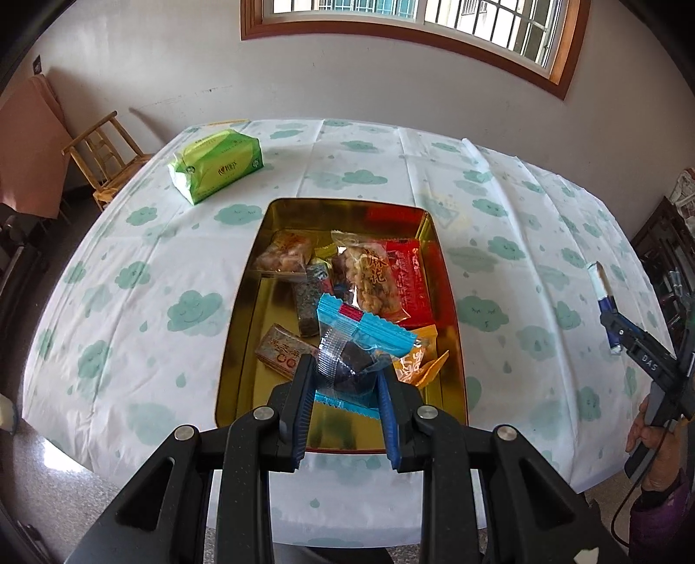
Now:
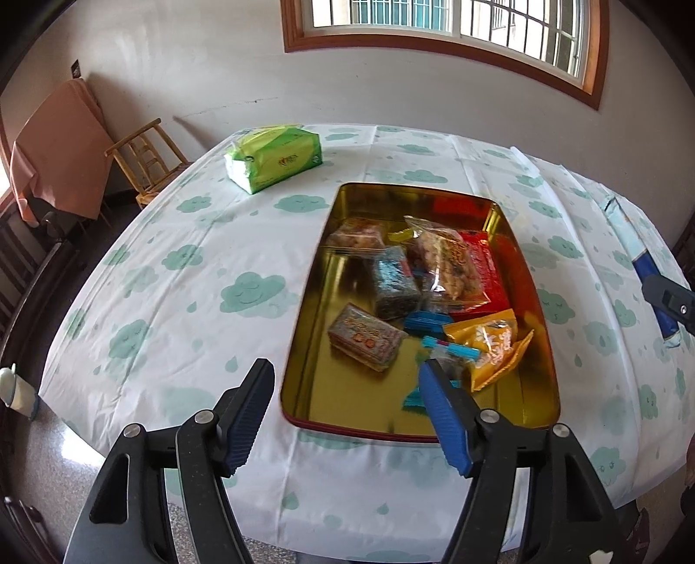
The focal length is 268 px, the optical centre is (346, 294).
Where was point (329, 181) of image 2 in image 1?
[267, 187]
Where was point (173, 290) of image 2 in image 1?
[127, 310]
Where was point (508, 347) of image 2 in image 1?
[417, 369]
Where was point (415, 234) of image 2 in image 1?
[339, 251]
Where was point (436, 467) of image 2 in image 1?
[359, 468]
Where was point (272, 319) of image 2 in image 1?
[212, 337]
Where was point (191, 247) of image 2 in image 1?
[140, 265]
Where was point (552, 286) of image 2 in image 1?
[486, 291]
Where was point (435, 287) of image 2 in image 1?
[354, 306]
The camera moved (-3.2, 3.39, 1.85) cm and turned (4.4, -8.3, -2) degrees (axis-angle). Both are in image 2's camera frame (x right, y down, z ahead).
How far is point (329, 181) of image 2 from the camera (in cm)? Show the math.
Match in image 1: (267, 187)
Lens distortion: too large to triangulate
Depth ≈ 36.6 cm
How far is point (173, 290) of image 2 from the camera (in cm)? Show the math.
Match in image 1: (127, 310)
Lens distortion: too large to triangulate
Depth ≈ 25.0 cm
